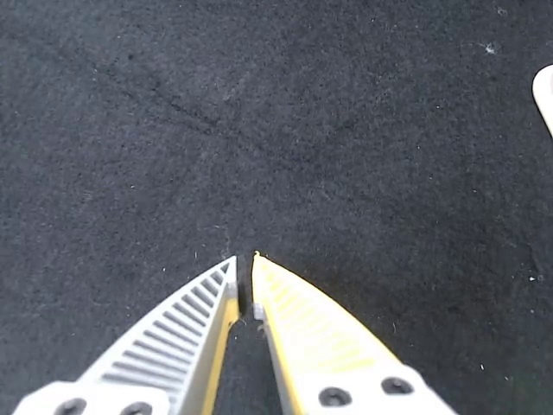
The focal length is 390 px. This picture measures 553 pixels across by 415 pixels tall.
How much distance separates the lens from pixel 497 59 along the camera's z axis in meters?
0.22

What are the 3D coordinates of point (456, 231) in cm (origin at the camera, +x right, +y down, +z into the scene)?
(9.1, 1.4, 18.8)

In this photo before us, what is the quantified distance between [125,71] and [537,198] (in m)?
0.21

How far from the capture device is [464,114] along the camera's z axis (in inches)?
8.09

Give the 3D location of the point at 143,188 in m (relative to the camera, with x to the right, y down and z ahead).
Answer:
(-0.055, -0.007, 0.177)

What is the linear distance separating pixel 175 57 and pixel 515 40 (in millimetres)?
188

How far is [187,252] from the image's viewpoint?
0.17 m

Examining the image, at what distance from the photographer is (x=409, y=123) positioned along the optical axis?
200 millimetres

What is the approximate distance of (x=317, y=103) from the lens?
0.20 m

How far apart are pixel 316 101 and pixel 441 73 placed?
71 mm

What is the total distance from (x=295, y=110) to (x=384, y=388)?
0.14 m

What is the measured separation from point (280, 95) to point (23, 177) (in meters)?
0.12

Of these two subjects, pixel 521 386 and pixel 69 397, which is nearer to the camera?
pixel 69 397

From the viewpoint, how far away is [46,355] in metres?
0.15

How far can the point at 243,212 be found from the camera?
0.18 metres

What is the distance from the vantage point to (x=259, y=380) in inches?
6.36

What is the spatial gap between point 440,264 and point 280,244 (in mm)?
75

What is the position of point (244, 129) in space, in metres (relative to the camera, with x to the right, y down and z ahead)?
(-0.011, -0.035, 0.189)

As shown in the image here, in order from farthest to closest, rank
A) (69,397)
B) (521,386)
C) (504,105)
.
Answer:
(504,105) → (521,386) → (69,397)

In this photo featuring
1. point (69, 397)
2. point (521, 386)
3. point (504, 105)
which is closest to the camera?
point (69, 397)

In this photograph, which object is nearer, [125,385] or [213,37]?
[125,385]

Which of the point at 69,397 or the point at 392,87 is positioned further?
the point at 392,87

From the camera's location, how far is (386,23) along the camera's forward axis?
21.4 centimetres
